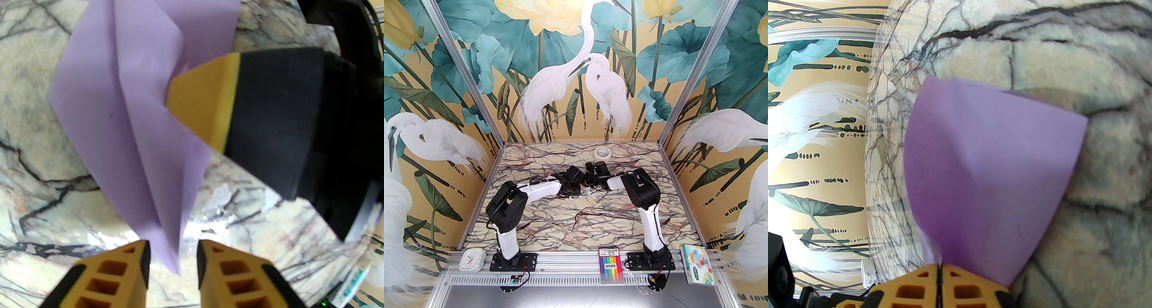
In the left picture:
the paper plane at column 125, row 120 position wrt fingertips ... Left by 1.9 cm / up by 4.8 cm / forward by 4.0 cm
